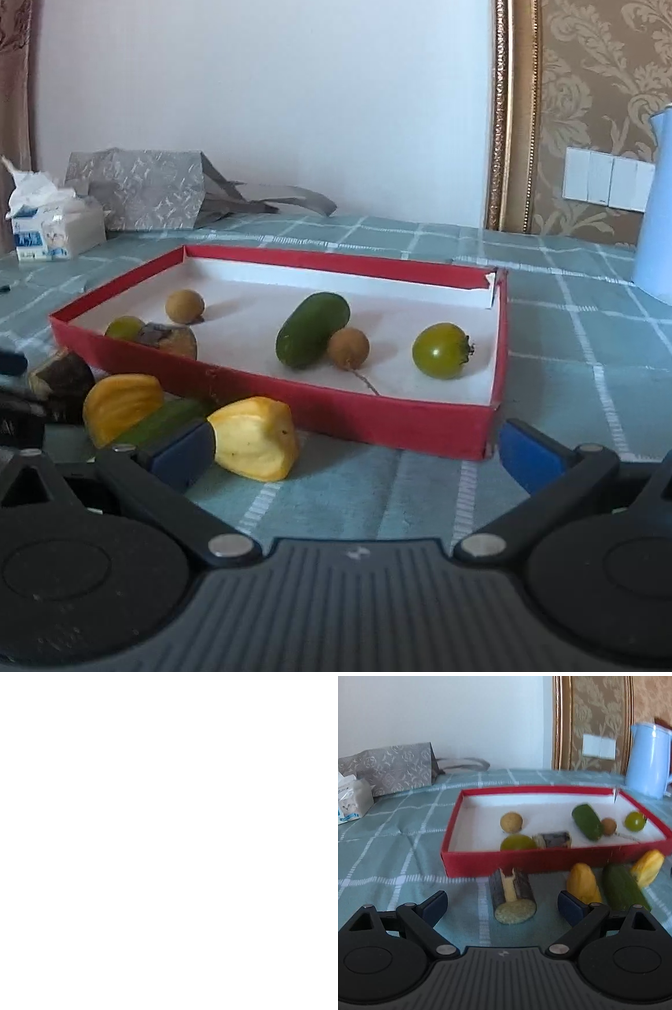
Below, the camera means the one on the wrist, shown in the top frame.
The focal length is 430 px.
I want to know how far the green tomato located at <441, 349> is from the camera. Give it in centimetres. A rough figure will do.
That's 25 cm.
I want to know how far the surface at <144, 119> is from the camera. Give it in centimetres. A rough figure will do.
That's 86 cm.
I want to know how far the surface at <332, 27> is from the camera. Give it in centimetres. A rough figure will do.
That's 68 cm.
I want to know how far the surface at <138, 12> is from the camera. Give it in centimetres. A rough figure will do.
That's 74 cm.
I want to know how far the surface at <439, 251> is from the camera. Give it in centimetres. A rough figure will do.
That's 51 cm.
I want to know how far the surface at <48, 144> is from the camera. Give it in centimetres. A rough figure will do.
That's 97 cm.
